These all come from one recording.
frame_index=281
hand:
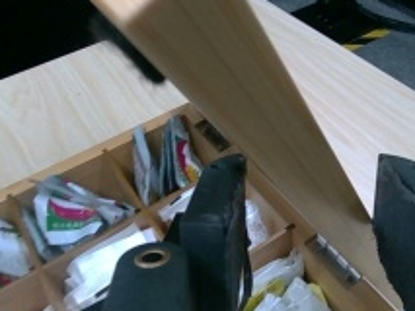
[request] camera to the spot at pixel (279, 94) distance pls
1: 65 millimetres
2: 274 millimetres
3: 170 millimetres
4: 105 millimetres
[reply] 1
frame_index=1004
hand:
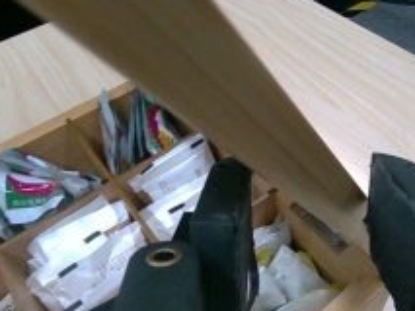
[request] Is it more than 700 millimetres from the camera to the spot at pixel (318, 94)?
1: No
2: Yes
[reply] 1
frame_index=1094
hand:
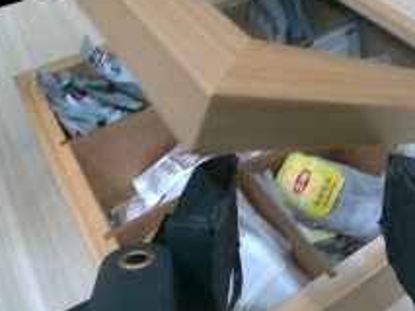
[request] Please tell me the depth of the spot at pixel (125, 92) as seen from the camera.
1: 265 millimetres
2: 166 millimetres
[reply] 1
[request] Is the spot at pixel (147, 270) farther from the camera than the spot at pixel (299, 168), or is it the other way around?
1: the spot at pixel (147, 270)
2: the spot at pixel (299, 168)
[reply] 2
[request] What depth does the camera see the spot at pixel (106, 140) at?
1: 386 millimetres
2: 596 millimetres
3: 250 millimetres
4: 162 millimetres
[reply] 3
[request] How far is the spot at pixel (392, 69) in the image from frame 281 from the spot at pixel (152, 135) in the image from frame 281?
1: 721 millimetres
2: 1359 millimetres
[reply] 2
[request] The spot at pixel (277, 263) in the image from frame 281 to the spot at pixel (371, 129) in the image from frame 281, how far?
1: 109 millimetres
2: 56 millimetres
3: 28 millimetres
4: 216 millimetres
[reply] 4
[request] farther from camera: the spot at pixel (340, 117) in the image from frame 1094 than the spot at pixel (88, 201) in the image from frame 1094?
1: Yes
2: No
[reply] 2
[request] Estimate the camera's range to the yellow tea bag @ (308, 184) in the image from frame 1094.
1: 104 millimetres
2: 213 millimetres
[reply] 2
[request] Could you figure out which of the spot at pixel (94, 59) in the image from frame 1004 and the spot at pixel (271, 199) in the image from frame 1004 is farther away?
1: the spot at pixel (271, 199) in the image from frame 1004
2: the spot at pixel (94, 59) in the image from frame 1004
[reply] 2
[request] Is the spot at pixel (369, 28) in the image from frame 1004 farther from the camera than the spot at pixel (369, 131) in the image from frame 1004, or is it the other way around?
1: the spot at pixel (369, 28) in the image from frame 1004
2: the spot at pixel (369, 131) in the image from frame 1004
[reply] 1
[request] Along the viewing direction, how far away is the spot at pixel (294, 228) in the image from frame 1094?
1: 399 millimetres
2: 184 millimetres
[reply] 2
